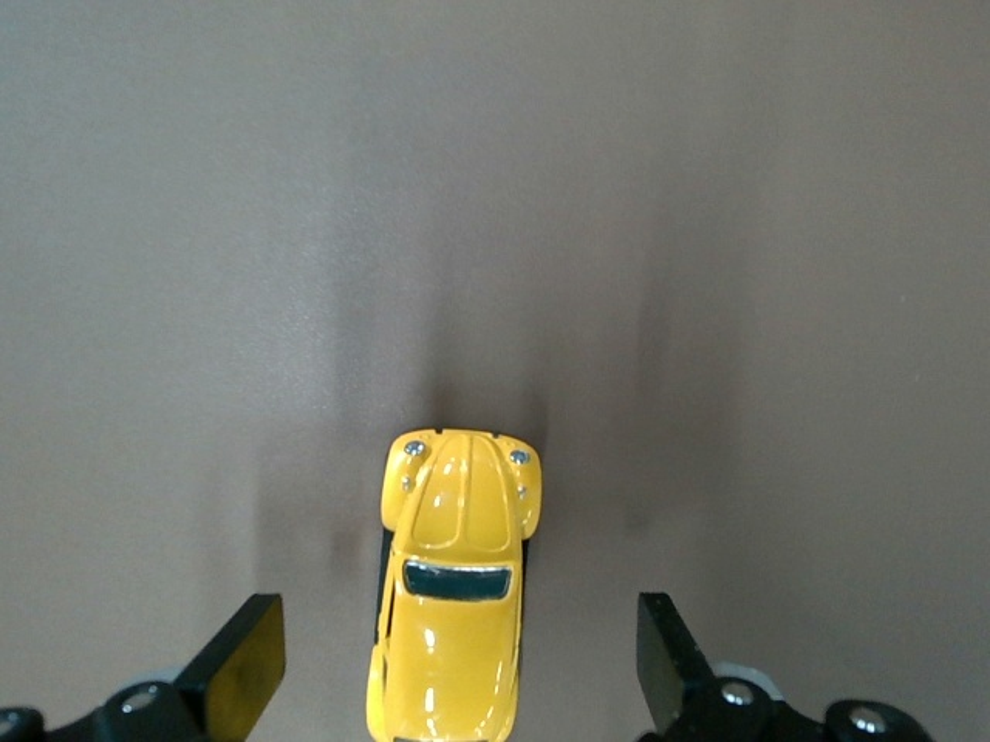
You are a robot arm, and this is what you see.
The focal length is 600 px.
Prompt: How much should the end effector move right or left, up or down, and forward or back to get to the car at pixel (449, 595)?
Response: Left: 0.3 centimeters, up: 0.4 centimeters, back: 0.3 centimeters

